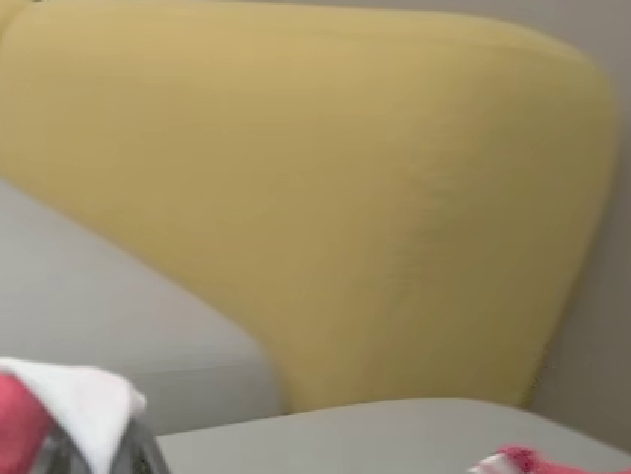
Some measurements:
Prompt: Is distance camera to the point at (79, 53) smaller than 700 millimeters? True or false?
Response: False

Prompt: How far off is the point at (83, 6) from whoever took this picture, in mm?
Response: The point at (83, 6) lies at roughly 1317 millimeters from the camera.

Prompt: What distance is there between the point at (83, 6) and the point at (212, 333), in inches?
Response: As the crow flies, the point at (83, 6) to the point at (212, 333) is 31.5 inches.

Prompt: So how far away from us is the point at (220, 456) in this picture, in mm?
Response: The distance from the camera to the point at (220, 456) is 453 millimeters.

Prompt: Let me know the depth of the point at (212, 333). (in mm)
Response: The z-distance from the camera to the point at (212, 333) is 765 millimeters.

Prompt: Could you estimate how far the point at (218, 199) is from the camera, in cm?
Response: From where the picture was taken, the point at (218, 199) is about 92.9 centimeters away.

